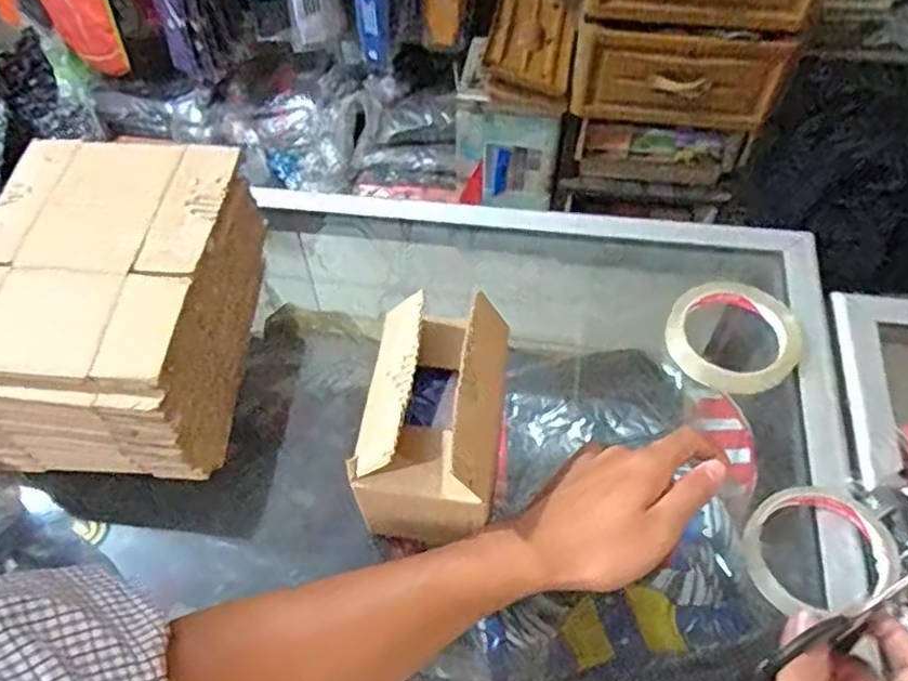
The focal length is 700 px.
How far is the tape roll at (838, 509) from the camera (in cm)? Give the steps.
Endpoints: (742, 551), (898, 551)
Physical size ≈ 10.2 cm
Size in the image = 898 - 742 = 156 px
Depth = focal length · physical size / size in the image = 700 · 10.2 / 156 = 45.8 cm
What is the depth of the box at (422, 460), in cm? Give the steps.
Endpoints: (477, 293), (437, 546)
Physical size ≈ 16.3 cm
Size in the image = √((477 - 437)² + (546 - 293)²) = 256 px
Depth = focal length · physical size / size in the image = 700 · 16.3 / 256 = 44.6 cm
